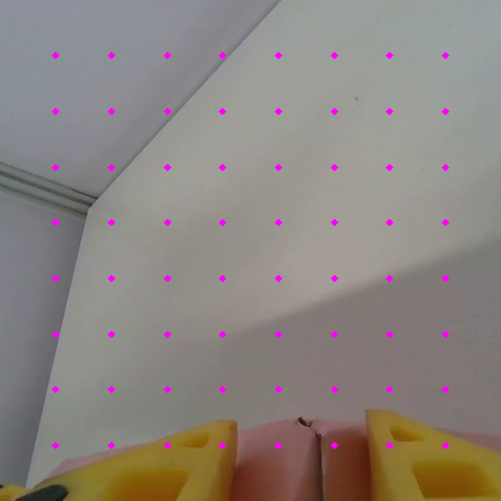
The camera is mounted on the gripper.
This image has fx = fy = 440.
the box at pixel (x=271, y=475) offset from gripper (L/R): 0.2 inches left.
